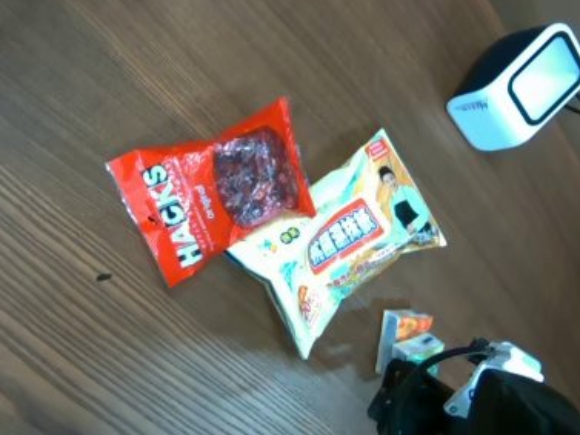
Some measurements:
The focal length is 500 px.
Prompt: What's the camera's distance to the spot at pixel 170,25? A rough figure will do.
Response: Estimated at 41 cm.

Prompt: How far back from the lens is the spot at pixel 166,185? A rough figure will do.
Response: Roughly 39 cm from the viewpoint.

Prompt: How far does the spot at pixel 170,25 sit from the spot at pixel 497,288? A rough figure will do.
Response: Around 52 cm, point to point.

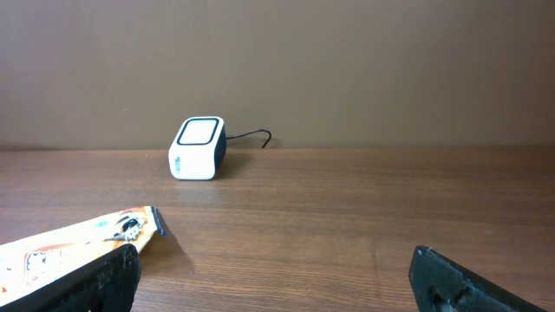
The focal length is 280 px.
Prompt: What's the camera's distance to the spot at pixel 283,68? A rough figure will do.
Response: Estimated at 57 cm.

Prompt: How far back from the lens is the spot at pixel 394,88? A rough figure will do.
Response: Roughly 56 cm from the viewpoint.

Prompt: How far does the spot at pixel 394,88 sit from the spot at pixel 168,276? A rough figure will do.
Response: Around 51 cm, point to point.

